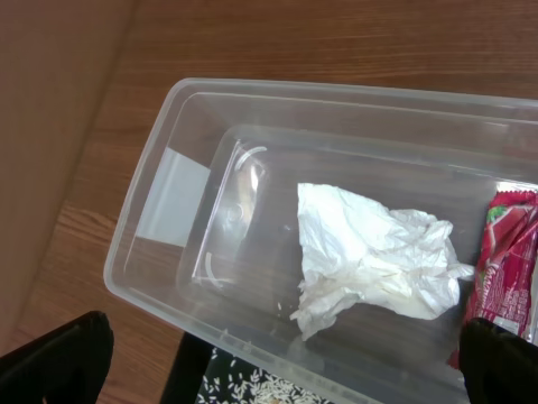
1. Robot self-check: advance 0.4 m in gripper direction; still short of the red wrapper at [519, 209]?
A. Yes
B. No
B.
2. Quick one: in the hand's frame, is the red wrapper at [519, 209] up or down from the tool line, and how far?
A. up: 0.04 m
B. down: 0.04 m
B.
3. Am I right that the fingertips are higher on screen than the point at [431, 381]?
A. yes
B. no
A.
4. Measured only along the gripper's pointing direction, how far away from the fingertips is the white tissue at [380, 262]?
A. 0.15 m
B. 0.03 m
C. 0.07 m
A.
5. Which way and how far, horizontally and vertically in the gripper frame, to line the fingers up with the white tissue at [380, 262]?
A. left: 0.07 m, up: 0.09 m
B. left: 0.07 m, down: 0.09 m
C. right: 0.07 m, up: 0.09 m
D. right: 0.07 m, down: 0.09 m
D.
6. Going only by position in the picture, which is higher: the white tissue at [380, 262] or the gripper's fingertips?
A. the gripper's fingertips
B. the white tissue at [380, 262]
B.
